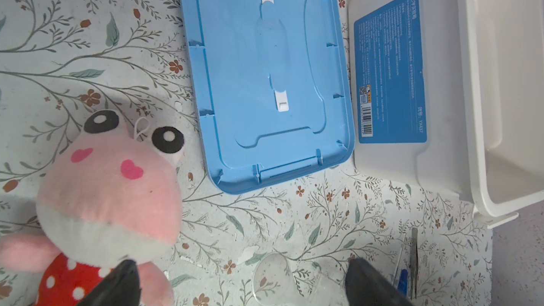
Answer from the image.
* **grip width for the blue printed label at 388,50:** 94 mm
* **3D distance between the pink plush at 109,199 and the blue printed label at 388,50:** 371 mm
* **the blue printed label at 388,50-the pink plush at 109,199 closer to camera:** the pink plush
* **max dimension of the blue printed label at 388,50:** 180 mm
